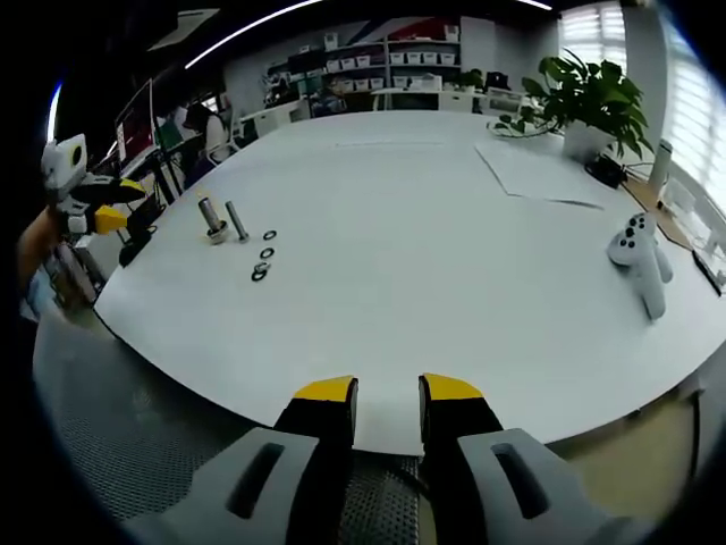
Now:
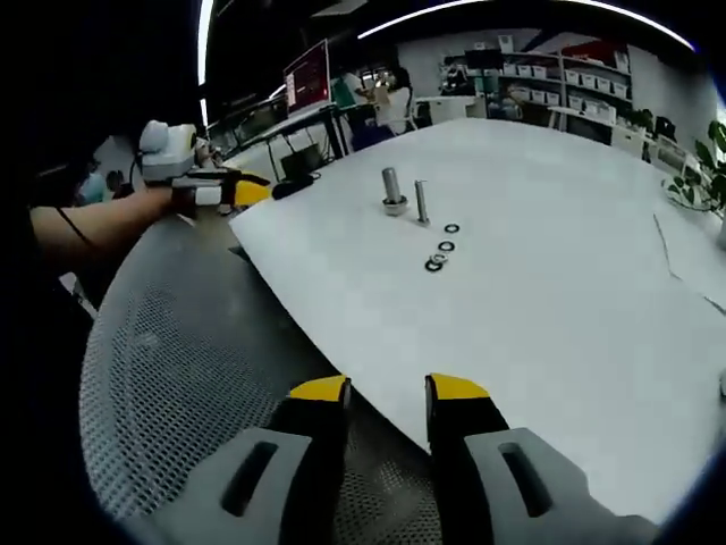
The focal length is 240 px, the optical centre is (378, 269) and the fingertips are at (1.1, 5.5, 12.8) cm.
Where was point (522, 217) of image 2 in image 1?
[336, 200]
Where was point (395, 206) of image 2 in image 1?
[218, 233]
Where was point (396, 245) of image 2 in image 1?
[224, 270]
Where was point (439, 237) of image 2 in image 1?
[259, 247]
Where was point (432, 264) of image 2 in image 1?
[257, 274]
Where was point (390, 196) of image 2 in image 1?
[212, 226]
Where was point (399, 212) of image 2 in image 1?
[223, 238]
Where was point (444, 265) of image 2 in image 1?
[267, 270]
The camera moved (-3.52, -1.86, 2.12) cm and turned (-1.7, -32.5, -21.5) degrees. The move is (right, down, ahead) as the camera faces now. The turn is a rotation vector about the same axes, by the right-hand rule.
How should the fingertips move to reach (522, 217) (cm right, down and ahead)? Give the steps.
In image 1: (336, 200)
Lens distortion: too large to triangulate
Depth by eye ≈ 27.3 cm
Right of the camera ≈ 19.3 cm
Down from the camera ≈ -7.0 cm
Offset = (right, down, depth) − fingertips = (19.3, -7.0, 27.3) − (1.1, 5.5, 12.8) = (18.2, -12.5, 14.5) cm
Would closing now pinch that exact spot? no
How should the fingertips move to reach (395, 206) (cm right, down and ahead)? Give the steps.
In image 1: (218, 233)
Lens distortion: too large to triangulate
Depth by eye ≈ 32.4 cm
Right of the camera ≈ 2.4 cm
Down from the camera ≈ -8.9 cm
Offset = (right, down, depth) − fingertips = (2.4, -8.9, 32.4) − (1.1, 5.5, 12.8) = (1.3, -14.4, 19.6) cm
Would closing now pinch that exact spot? no
